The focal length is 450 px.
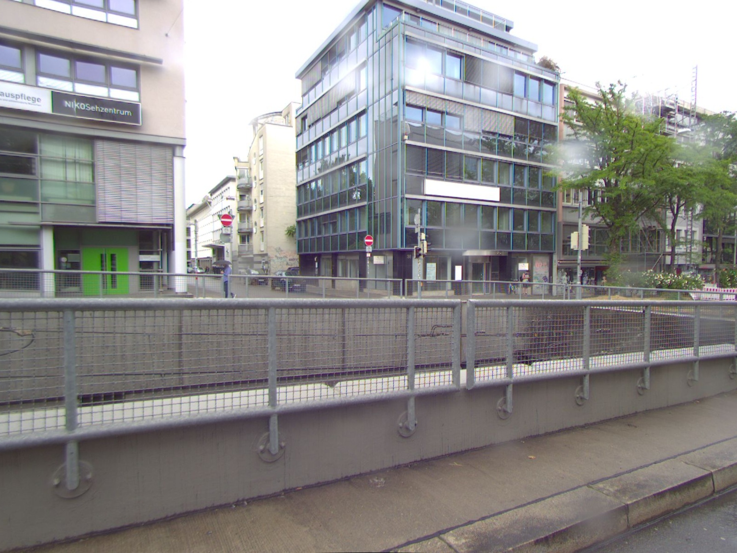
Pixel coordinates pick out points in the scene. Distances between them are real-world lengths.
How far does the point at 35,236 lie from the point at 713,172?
131 ft

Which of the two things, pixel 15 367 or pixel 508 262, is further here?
pixel 508 262

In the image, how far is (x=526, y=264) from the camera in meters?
33.9

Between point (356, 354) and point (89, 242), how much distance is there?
50.5 ft

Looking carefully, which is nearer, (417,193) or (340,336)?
(340,336)

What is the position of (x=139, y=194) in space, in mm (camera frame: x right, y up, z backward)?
(-10184, 3518, -20355)

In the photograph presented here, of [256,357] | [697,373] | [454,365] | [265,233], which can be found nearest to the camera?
[697,373]

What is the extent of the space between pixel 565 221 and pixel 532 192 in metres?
4.26

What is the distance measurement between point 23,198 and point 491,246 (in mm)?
25353

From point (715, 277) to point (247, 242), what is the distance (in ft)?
166

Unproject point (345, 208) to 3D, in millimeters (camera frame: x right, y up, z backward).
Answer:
(-1639, 4734, -33328)

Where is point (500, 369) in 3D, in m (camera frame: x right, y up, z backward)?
(4.31, -2.94, -14.74)

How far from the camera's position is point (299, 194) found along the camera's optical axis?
41489 millimetres

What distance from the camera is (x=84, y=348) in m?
9.09

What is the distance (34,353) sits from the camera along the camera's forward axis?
28.5 feet

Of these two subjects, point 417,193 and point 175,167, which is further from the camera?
point 417,193

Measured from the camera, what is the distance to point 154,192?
67.5 feet

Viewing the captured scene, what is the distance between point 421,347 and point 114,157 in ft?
51.9

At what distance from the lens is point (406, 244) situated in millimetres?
27435

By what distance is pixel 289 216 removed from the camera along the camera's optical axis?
54396mm

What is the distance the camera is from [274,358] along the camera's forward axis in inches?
434

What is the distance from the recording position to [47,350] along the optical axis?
345 inches

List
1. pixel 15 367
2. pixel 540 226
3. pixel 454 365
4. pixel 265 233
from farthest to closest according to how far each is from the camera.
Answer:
pixel 265 233, pixel 540 226, pixel 454 365, pixel 15 367
